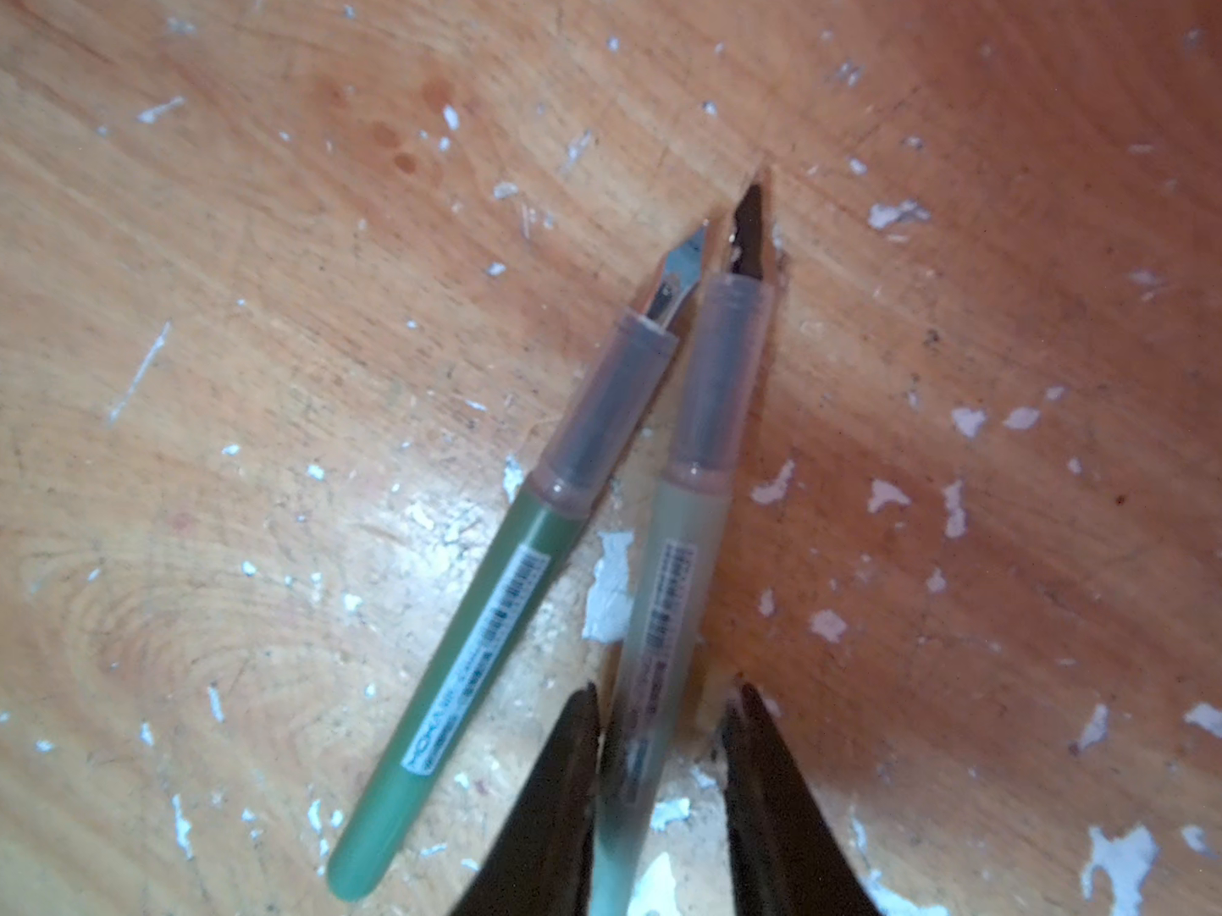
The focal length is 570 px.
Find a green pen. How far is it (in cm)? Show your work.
Position in the image: (549, 515)
Endpoints: (490, 546), (550, 580)
Span in pixels = sqrt((550 - 490)^2 + (580 - 546)^2) = 69 px
Real span ≈ 1.1 cm
Depth = focal length * real span / span in pixels = 570 * 1.1 / 69 = 9.1 cm
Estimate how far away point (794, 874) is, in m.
0.061
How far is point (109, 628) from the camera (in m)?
0.111
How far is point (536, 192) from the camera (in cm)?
9.5
